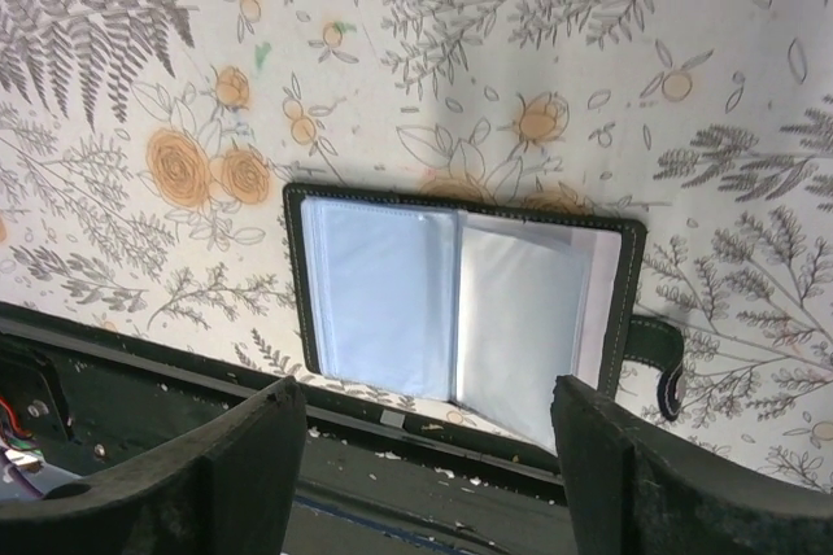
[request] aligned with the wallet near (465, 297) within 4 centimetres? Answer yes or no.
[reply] No.
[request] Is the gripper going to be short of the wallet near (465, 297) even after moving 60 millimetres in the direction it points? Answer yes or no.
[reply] Yes.
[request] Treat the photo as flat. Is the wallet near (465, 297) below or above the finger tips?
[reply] Above.
